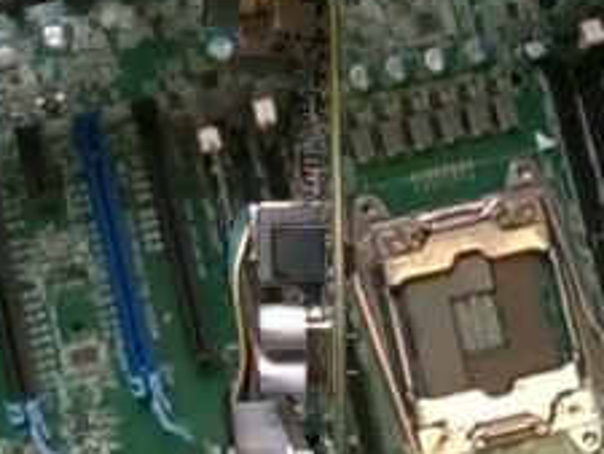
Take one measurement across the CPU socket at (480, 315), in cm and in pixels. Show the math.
True span ≈ 8.2 cm
Edge pixels: (454, 206), (511, 441)
Span in pixels = √((511 - 454)² + (441 - 206)²) = 242 px
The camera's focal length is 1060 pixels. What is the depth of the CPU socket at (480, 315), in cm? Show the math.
Distance from the camera = focal length · true span / span in pixels = 1060 · 8.2 / 242 = 35.9 cm
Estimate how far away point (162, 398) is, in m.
0.349
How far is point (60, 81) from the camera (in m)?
0.371
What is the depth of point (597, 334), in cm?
36.2
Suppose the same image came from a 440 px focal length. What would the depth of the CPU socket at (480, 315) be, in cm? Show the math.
Distance from the camera = focal length · true span / span in pixels = 440 · 8.2 / 242 = 14.9 cm
